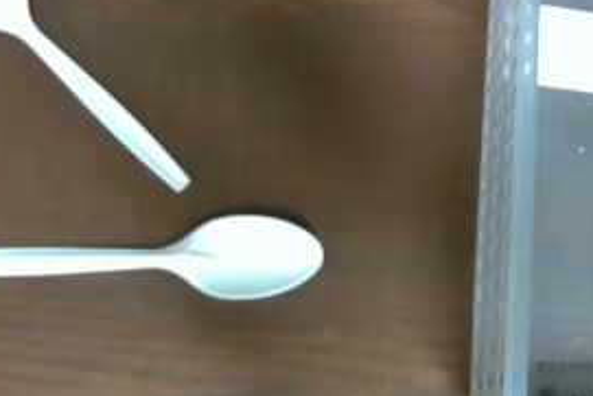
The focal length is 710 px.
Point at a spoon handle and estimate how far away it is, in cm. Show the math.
Position in the image: (103, 108)
Edges: (26, 33), (186, 185)
Apparent span = sqrt((186 - 26)^2 + (185 - 33)^2) = 221 px
Actual span ≈ 9.9 cm
Depth = focal length * actual span / apparent span = 710 * 9.9 / 221 = 31.8 cm
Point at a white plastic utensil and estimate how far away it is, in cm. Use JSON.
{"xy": [246, 257], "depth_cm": 31.4}
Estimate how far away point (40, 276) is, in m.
0.303
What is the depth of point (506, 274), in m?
0.258
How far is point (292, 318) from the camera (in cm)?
32.1
